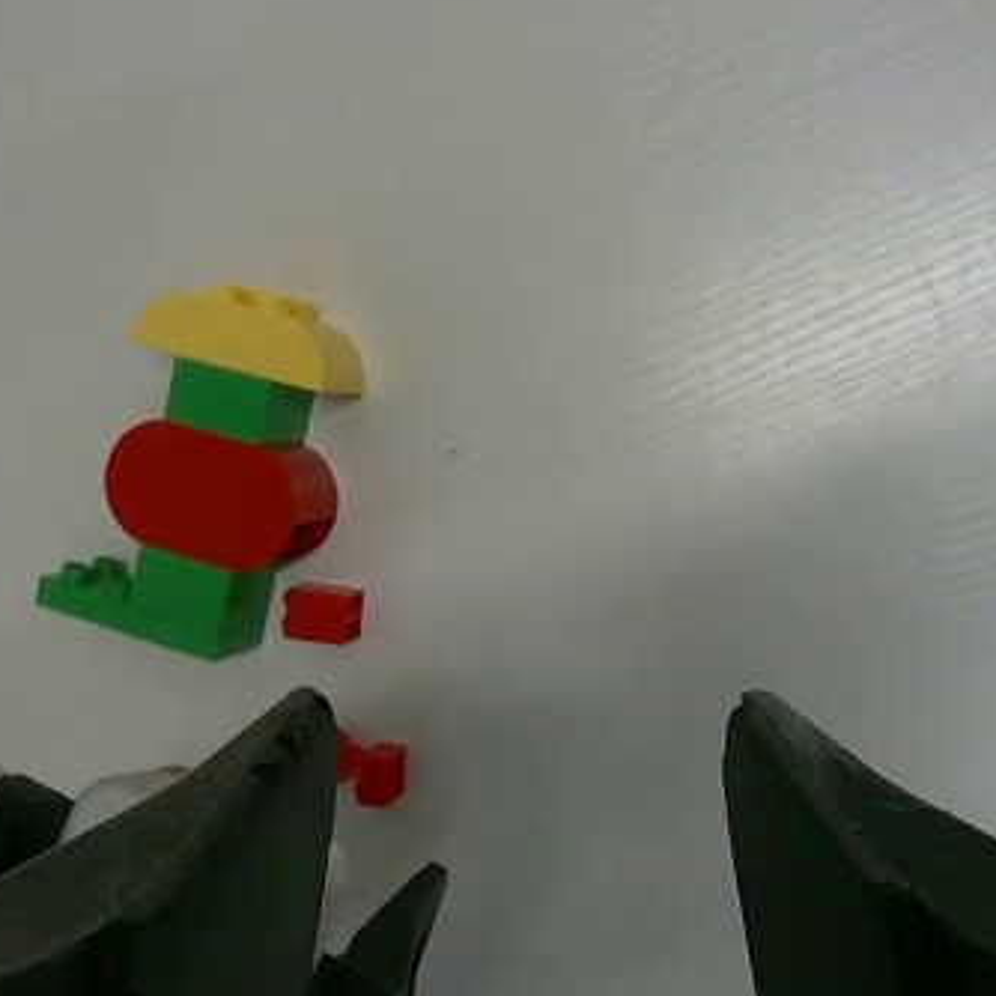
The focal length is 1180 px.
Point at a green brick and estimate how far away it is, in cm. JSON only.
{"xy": [246, 407], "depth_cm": 32.9}
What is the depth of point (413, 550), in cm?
35.4
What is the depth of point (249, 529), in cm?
33.2
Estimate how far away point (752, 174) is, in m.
0.322
